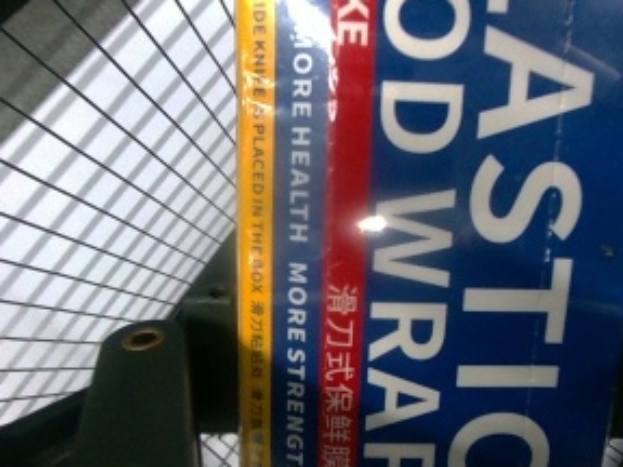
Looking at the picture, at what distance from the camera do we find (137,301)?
0.211 meters

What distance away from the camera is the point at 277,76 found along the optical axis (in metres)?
0.051

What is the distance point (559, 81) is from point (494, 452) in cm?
4.6

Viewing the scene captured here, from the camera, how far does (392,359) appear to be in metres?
0.057

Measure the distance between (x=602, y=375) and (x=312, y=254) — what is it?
0.131 feet

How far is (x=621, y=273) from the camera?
54mm

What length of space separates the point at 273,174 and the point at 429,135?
1.8 centimetres

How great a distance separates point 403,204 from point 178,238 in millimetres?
171

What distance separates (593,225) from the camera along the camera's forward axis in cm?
5.2

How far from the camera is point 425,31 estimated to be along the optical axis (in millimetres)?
49

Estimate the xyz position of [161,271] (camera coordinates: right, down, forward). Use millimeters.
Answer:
(-65, 17, 212)

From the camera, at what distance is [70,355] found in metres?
0.194

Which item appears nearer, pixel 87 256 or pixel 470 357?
pixel 470 357

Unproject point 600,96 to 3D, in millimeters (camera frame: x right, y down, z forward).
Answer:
(32, -15, 49)

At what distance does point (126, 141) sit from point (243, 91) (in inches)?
4.52

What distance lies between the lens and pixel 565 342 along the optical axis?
0.183ft

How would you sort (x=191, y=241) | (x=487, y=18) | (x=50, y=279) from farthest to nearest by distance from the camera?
(x=191, y=241), (x=50, y=279), (x=487, y=18)

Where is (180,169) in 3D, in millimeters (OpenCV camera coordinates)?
(-49, -24, 183)

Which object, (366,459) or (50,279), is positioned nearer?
(366,459)

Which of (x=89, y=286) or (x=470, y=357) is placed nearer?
(x=470, y=357)

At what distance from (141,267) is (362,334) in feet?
0.530

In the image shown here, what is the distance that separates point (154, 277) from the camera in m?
0.211

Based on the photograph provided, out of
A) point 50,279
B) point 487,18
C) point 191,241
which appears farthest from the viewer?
point 191,241
